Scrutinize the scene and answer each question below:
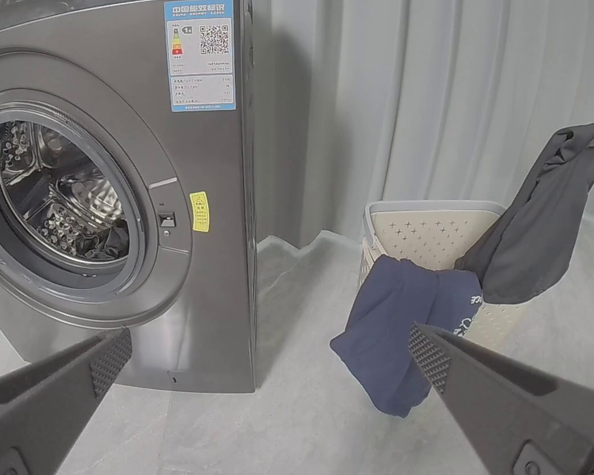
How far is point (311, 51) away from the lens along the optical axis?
67.0 centimetres

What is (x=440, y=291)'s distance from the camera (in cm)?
43.2

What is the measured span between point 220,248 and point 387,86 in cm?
68.8

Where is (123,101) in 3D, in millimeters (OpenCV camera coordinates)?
(-179, -137, 253)

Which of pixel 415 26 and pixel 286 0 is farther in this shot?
pixel 415 26

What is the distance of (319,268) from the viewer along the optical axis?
0.996m

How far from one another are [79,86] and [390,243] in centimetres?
67.3

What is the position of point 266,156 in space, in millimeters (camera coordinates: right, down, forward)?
(-91, -244, 872)

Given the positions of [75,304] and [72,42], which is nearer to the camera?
[72,42]

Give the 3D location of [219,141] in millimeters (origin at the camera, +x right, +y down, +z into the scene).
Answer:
(-80, -99, 290)

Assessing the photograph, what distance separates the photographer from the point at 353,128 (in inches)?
34.79

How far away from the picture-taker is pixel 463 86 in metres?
0.841

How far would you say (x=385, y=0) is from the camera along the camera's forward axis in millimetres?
631

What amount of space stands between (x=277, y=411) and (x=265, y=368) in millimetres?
113

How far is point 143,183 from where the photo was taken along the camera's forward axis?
0.318 metres

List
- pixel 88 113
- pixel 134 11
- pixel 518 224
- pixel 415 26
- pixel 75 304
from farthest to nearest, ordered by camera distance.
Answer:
1. pixel 415 26
2. pixel 75 304
3. pixel 518 224
4. pixel 88 113
5. pixel 134 11

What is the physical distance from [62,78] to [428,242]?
0.769m

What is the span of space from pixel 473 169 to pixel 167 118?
3.440ft

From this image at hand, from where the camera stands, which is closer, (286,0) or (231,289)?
(231,289)

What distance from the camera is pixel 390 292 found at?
457 millimetres

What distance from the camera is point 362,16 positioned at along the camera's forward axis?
2.242ft

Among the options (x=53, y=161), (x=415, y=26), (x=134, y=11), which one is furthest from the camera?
(x=415, y=26)

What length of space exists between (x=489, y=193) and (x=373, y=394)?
95.1 cm
